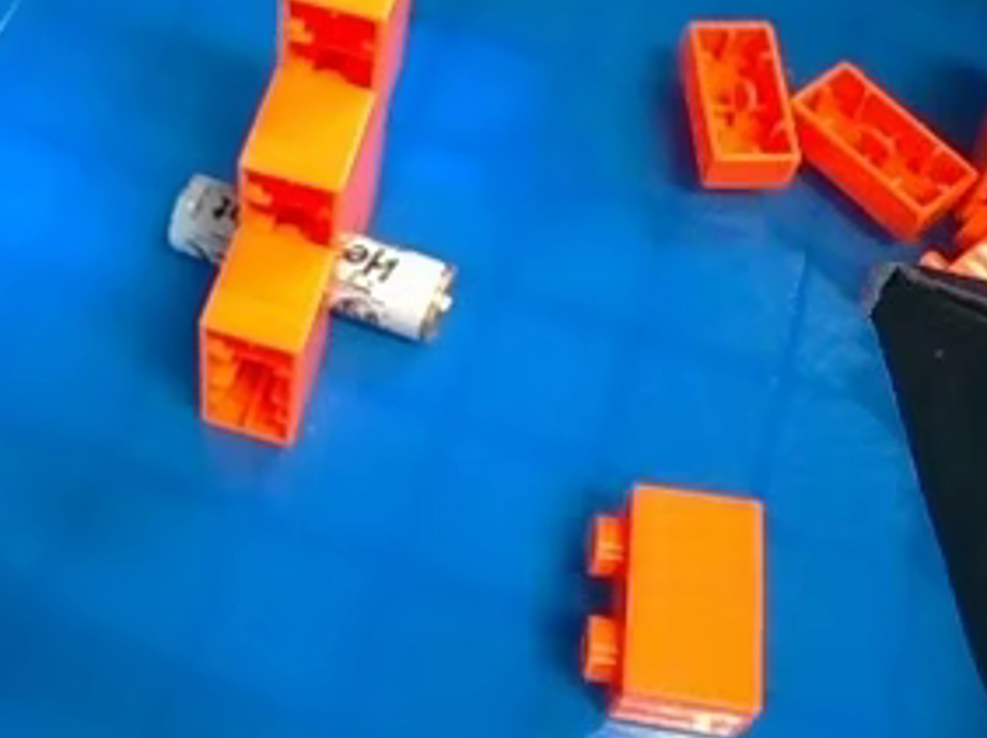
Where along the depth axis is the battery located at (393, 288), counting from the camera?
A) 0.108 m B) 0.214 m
B

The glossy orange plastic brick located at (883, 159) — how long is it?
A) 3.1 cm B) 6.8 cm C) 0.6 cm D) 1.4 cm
A

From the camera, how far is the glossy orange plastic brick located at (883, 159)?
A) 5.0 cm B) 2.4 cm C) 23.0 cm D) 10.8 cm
C

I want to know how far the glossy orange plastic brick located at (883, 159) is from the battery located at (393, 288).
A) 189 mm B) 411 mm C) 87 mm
C

